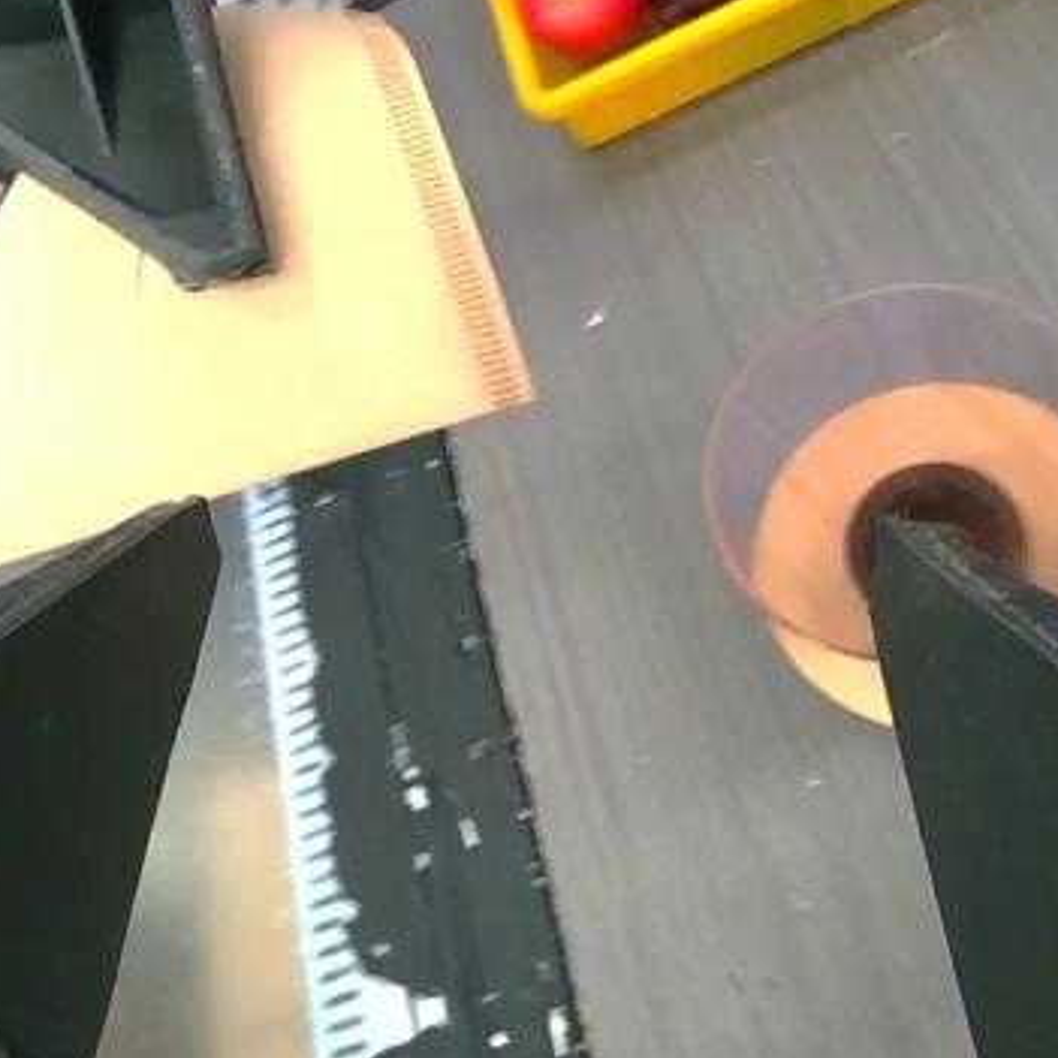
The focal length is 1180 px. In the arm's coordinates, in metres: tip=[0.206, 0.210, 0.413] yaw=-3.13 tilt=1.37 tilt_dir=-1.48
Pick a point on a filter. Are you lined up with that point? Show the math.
Filter: at (926, 405)
Where the gripper would land if lowered vertically: (910, 866)
Gap right in the picture ~ 0.040 m
Gap up in the picture ~ 0.134 m
Picture right, in the arm's axes = (cos(yaw), sin(yaw)) = (cos(-3.13), sin(-3.13)) = (-1.000, -0.012)
Picture up, in the arm's axes = (-sin(yaw), cos(yaw)) = (0.012, -1.000)
Move = gap right * picture right + gap up * picture up = 0.040 * (-1.000, -0.012) + 0.134 * (0.012, -1.000) = (-0.038, -0.134) m
Goal = tip + move = (0.206, 0.210) + (-0.038, -0.134) = (0.168, 0.076) m
Length of the move = sqrt((-0.038)**2 + (-0.134)**2) = 0.139 m
Lined up (within 0.02 m)? 0.139 >= 0.02, so no
